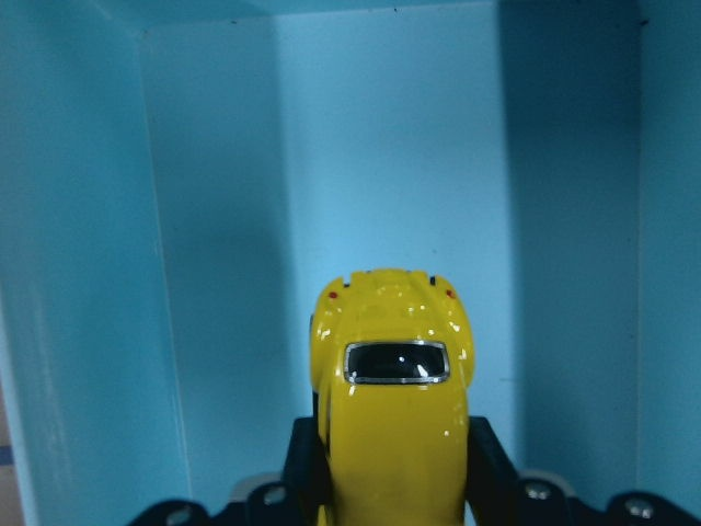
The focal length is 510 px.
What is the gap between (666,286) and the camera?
213 millimetres

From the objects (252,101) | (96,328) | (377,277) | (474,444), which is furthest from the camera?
(252,101)

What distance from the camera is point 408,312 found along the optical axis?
0.14 metres

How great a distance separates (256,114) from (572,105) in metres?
0.14

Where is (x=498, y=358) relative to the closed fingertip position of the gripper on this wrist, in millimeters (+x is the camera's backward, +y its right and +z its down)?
(-73, 54, -14)

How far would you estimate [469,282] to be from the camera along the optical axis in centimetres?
22.7

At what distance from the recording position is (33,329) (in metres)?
0.15

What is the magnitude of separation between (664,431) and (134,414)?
8.87 inches

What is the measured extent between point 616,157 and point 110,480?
0.24m

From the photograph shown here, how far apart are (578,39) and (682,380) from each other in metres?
0.15

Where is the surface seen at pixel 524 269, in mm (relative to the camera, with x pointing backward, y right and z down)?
(-227, 75, 4)

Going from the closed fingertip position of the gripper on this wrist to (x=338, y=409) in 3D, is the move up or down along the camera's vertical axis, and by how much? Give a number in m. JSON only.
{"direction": "up", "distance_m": 0.022}

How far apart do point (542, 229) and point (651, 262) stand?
0.05 metres

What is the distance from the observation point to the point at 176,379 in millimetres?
234

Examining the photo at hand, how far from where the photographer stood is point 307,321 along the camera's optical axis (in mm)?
230

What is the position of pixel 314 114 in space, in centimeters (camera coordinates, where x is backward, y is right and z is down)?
(-21.8, -1.8, -6.2)

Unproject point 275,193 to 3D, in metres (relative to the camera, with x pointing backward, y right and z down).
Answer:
(-0.223, -0.036, -0.029)

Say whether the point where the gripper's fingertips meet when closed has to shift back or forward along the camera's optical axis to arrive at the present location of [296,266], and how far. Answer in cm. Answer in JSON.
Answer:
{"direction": "forward", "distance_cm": 6.8}

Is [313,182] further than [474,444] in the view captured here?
Yes

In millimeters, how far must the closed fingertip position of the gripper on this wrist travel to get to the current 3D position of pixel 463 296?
90

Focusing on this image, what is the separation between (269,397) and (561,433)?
0.452 ft

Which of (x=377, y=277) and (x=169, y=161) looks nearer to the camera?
(x=377, y=277)

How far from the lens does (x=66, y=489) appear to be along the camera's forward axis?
0.16 metres

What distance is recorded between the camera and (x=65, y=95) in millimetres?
167

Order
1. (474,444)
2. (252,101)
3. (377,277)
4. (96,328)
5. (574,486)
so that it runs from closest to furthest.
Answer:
(474,444), (377,277), (96,328), (252,101), (574,486)

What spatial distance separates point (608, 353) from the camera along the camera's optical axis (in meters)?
0.23

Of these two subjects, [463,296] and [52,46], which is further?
[463,296]
